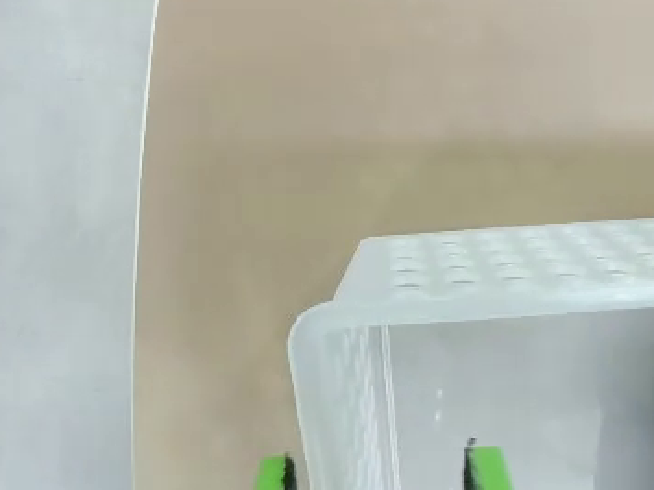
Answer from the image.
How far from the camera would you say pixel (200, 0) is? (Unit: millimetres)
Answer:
179 mm
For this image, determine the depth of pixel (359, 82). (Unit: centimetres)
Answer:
18.3 cm
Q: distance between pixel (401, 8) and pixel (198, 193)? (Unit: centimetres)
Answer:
8.0 cm
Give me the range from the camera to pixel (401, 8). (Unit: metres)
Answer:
0.176 m
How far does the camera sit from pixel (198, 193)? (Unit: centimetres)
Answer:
19.8 cm
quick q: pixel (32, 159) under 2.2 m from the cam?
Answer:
yes
